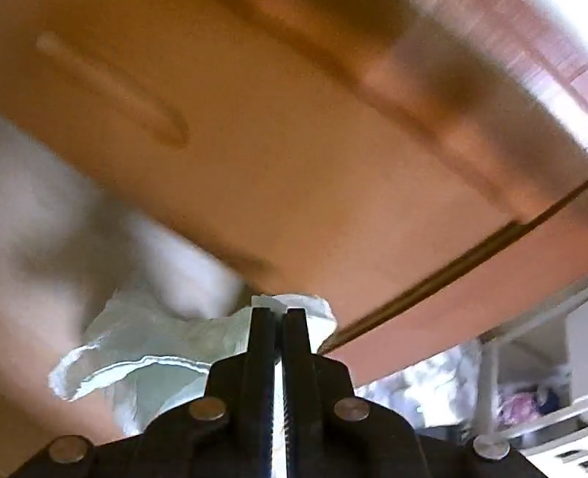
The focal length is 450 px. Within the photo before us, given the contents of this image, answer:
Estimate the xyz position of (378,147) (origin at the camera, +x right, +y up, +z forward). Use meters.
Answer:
(0.039, 0.042, 0.200)

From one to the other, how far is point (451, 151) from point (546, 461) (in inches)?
28.04

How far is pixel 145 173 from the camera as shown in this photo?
25.4 cm

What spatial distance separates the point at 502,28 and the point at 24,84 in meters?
0.26

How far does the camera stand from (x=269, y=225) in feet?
0.84

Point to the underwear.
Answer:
(147, 352)

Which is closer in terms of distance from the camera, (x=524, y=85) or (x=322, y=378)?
(x=322, y=378)

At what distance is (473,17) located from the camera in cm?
11.6

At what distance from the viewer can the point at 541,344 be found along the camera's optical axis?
0.85 m

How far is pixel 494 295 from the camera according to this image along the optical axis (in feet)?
0.77

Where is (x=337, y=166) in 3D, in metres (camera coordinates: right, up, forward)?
(0.021, 0.035, 0.214)

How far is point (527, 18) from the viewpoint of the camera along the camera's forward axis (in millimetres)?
115

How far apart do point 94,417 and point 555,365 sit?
101.9 centimetres

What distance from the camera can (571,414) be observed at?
56.8cm

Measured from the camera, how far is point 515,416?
0.78m

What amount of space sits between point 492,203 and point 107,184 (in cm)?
22.8

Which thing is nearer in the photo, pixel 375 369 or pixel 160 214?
pixel 160 214

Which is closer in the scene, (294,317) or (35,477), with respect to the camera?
(35,477)
